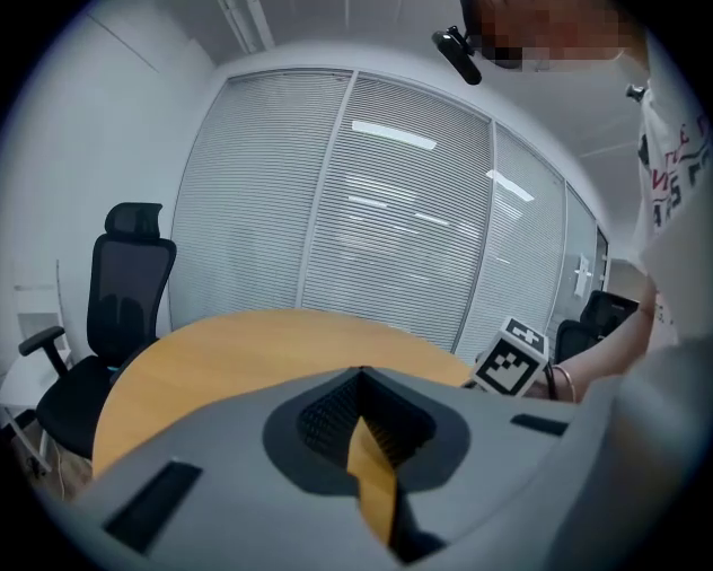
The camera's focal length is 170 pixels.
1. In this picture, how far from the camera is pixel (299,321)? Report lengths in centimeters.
70.3 cm
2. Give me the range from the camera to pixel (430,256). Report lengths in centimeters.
86.6 cm
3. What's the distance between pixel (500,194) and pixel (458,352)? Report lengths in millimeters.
1057 mm
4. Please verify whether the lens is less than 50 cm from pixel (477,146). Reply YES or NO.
NO
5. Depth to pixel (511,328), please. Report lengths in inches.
7.0 in
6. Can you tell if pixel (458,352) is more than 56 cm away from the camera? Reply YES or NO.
YES
